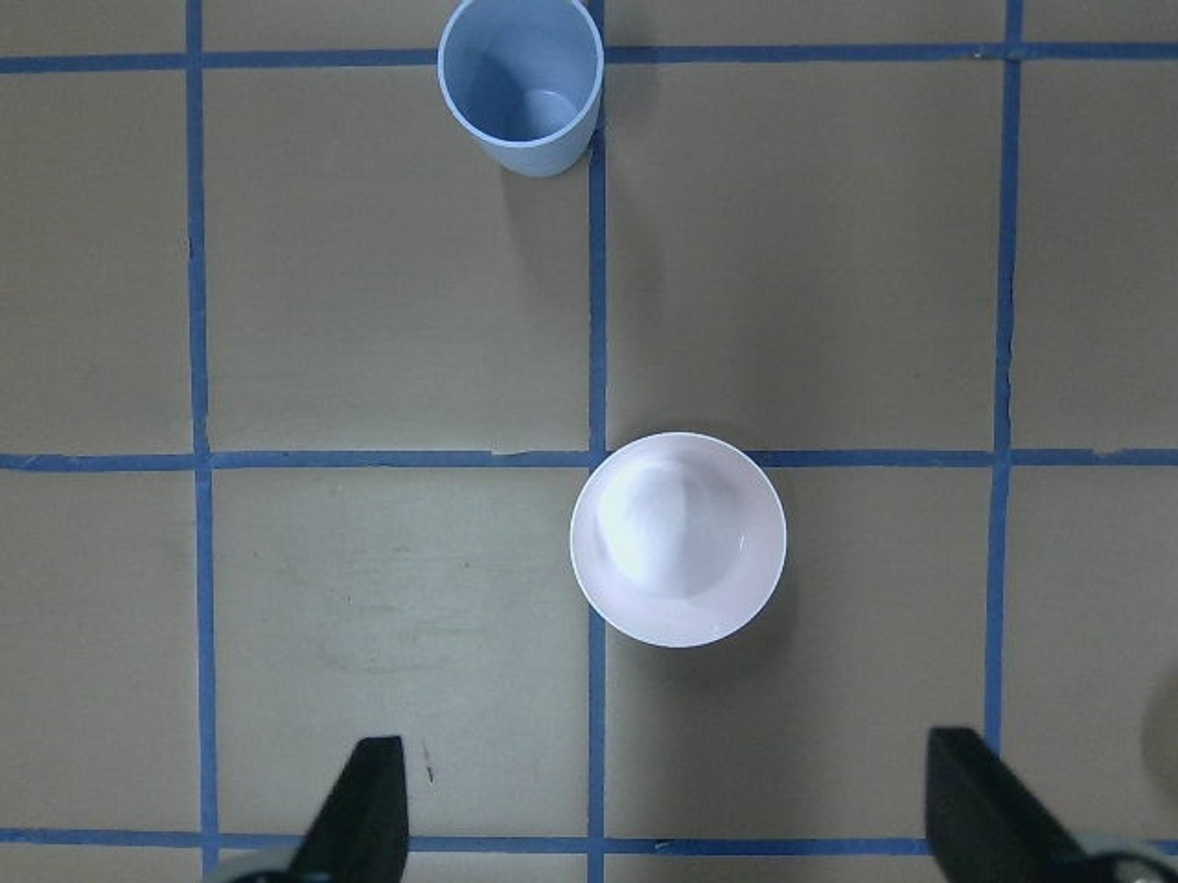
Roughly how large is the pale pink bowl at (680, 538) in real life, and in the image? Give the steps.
Actual span ≈ 12.1 cm
Opposite edges: (572, 528), (786, 552)
Apparent span = √((786 - 572)² + (552 - 528)²) = 215 px
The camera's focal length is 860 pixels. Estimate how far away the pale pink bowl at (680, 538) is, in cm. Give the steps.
Distance from the camera = focal length · actual span / apparent span = 860 · 12.1 / 215 = 48.4 cm
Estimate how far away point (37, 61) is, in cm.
50.7
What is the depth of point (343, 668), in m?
0.538
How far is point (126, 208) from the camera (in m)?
0.514
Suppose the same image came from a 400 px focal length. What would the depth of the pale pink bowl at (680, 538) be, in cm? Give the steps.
Distance from the camera = focal length · actual span / apparent span = 400 · 12.1 / 215 = 22.5 cm
